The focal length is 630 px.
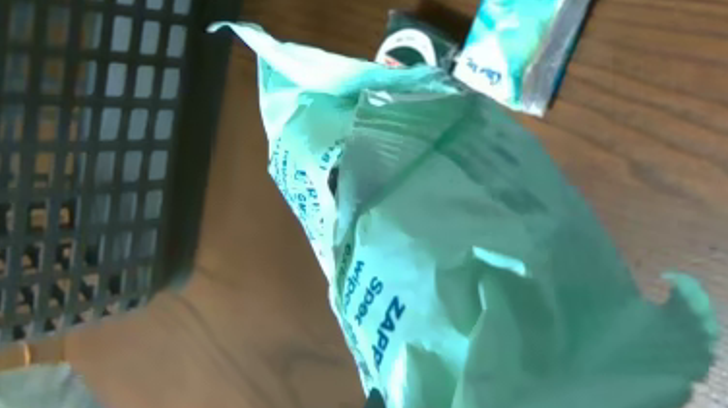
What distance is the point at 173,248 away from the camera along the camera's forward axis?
2.017ft

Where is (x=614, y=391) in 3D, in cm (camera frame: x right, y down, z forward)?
(2.7, 2.0, 6.6)

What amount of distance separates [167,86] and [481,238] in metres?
0.513

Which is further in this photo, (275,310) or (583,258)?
(275,310)

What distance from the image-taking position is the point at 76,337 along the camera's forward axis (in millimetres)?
907

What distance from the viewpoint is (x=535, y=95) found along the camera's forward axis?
1.006ft

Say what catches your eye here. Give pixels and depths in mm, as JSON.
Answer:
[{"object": "crumpled bag", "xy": [490, 279], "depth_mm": 73}]

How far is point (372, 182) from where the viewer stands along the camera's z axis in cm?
8.6

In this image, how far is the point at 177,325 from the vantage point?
0.673 metres

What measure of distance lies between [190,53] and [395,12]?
23.9 centimetres

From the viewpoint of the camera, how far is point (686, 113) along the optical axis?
265 mm

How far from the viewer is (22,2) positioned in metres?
0.453

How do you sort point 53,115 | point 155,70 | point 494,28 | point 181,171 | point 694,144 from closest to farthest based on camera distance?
point 694,144 < point 494,28 < point 53,115 < point 155,70 < point 181,171

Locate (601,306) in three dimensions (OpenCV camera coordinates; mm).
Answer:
(29, 13, 74)

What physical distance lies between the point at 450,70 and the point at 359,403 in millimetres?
244

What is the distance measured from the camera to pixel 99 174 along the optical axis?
1.761 ft

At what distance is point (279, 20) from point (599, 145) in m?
0.309

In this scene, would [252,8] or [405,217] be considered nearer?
[405,217]
